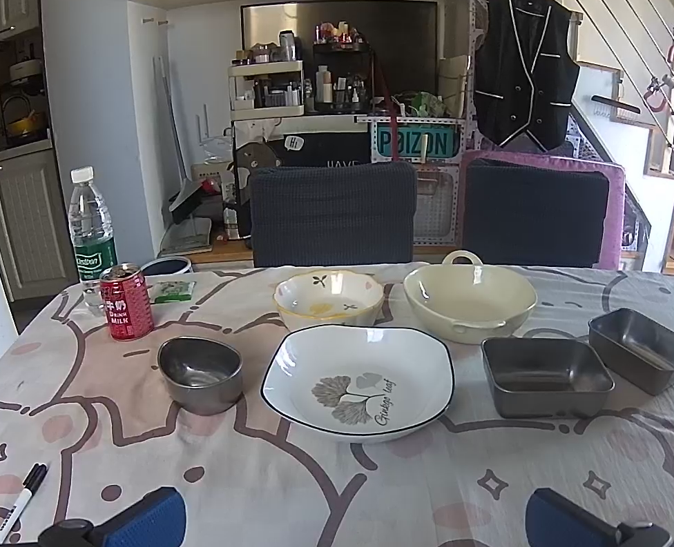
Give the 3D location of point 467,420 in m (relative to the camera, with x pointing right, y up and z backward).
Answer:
(0.137, -0.151, -0.512)

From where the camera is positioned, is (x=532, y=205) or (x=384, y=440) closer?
(x=384, y=440)

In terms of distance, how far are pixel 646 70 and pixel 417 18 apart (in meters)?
1.182

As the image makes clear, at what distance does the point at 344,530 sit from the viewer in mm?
384

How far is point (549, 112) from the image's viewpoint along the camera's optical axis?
211.3 cm

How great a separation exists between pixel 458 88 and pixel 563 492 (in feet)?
7.109

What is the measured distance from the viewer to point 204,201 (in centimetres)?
269.8

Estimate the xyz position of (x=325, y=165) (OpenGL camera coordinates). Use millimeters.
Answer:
(-54, 504, -2373)

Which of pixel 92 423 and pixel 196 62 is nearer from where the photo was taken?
pixel 92 423

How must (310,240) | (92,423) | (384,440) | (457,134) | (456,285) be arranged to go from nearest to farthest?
1. (384,440)
2. (92,423)
3. (456,285)
4. (310,240)
5. (457,134)

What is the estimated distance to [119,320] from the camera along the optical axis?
2.219ft

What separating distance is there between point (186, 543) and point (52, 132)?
238.7 cm

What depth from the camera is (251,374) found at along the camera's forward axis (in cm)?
60.1

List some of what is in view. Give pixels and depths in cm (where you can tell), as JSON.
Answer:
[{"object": "round metal bowl", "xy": [200, 374]}, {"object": "cream handled bowl", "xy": [469, 296], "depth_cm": 72.8}, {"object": "water bottle", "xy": [90, 233]}, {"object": "red can", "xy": [126, 302], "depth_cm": 66.9}, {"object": "flower-edged bowl", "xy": [328, 299], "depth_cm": 75.8}, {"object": "black-and-white pen", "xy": [21, 502], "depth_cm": 39.3}]

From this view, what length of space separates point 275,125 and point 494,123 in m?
0.981

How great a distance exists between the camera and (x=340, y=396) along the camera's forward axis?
0.554m

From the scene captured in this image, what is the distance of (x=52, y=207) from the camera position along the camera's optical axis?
7.653ft

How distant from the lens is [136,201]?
7.638 ft
